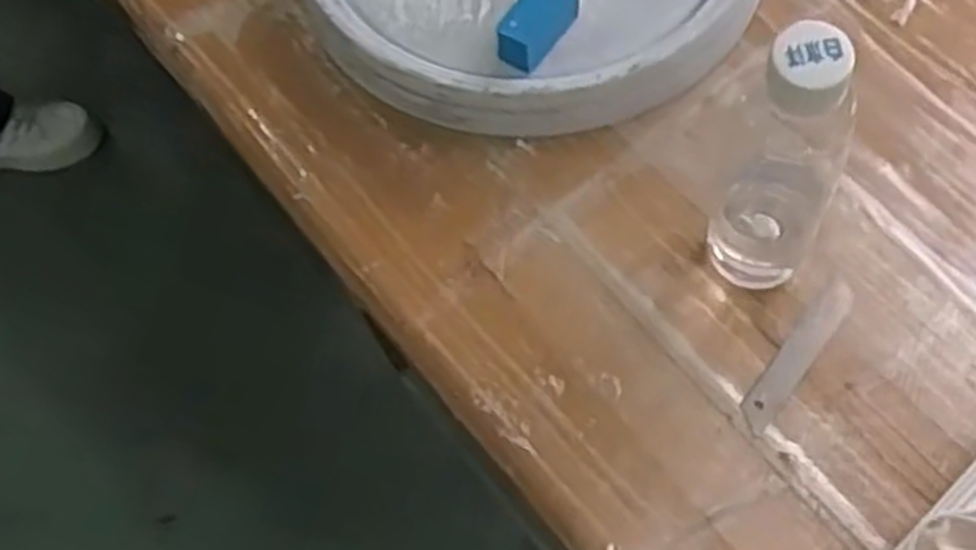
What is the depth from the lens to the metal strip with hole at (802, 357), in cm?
50.7
